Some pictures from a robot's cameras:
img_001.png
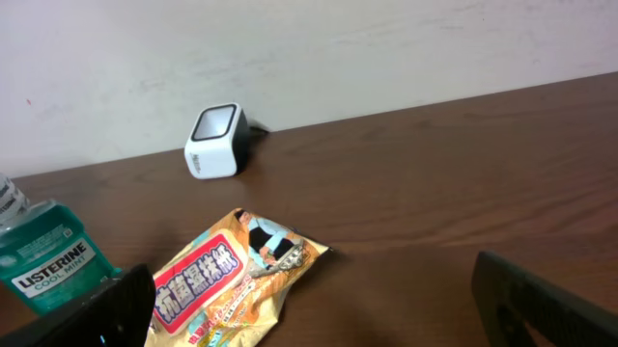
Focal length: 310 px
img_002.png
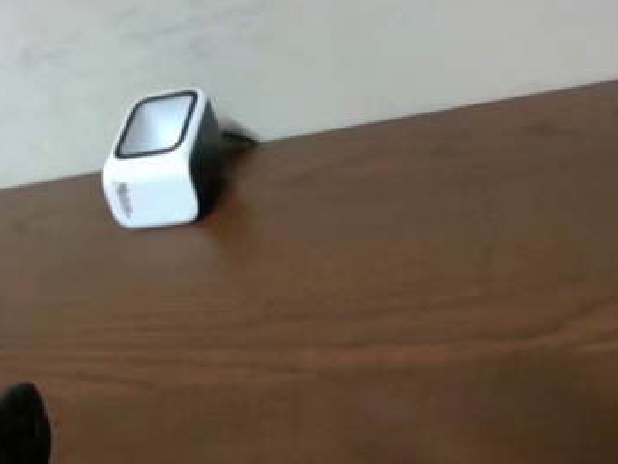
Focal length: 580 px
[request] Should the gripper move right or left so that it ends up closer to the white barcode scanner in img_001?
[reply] Left
